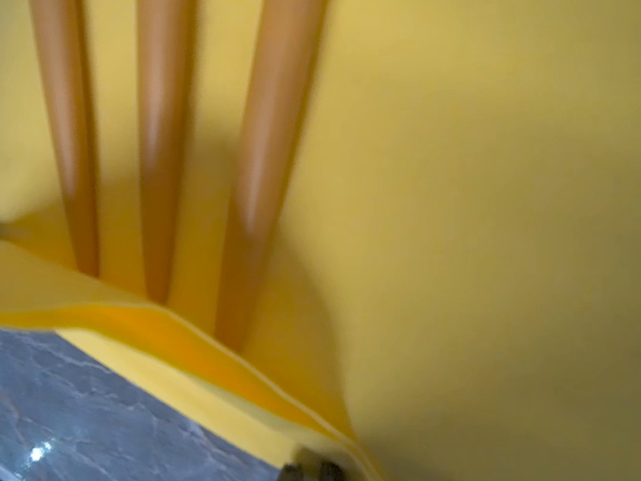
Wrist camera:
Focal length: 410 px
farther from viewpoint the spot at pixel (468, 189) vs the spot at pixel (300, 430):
spot at pixel (300, 430)
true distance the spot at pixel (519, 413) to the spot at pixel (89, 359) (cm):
11.1
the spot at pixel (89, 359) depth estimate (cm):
11.5
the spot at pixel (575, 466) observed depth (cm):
7.1
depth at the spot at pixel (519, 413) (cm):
7.1
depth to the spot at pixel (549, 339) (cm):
6.5
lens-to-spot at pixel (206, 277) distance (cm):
8.4
